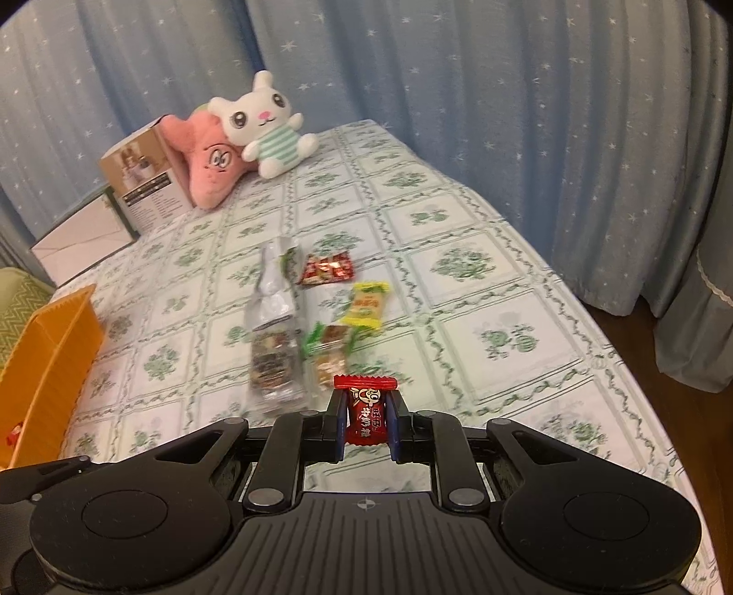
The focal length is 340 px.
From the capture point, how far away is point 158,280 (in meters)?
0.400

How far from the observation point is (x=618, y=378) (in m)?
0.178

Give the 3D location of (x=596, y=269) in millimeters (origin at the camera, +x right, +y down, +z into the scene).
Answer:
(776, -162, 956)

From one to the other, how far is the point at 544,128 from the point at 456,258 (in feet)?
2.219

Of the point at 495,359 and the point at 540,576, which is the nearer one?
the point at 540,576

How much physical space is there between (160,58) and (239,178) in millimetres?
450

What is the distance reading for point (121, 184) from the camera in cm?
47.6

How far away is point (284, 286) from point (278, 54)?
572mm

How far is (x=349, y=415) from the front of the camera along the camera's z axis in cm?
13.1

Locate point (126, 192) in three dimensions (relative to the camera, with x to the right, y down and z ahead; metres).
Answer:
(-0.442, -0.232, 0.489)

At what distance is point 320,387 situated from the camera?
9.23 inches

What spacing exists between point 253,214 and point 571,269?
1040mm

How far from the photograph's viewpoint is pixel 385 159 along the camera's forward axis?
457 millimetres

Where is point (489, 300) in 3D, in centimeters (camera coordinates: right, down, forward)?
(9.5, -1.3, 25.2)

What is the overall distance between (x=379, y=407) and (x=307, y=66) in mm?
709

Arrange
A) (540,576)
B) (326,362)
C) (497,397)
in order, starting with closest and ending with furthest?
(540,576), (497,397), (326,362)

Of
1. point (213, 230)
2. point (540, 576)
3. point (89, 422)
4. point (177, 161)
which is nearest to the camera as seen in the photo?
point (540, 576)

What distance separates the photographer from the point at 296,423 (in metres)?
0.089

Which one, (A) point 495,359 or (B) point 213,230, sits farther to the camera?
(B) point 213,230

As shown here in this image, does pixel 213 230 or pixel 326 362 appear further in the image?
pixel 213 230

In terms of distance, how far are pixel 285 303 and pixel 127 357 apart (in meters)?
0.211

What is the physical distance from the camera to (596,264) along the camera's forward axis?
94.5 centimetres

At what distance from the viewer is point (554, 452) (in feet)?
0.229
